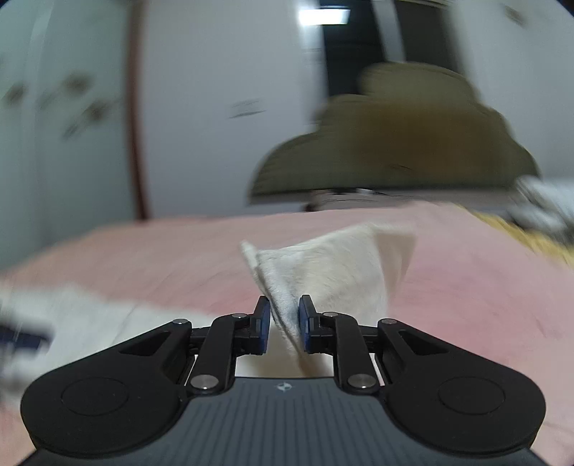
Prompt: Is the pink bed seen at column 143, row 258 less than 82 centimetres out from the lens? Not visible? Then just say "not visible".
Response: yes

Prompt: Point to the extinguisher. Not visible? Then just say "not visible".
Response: not visible

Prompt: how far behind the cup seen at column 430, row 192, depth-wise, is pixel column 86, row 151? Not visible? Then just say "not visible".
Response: not visible

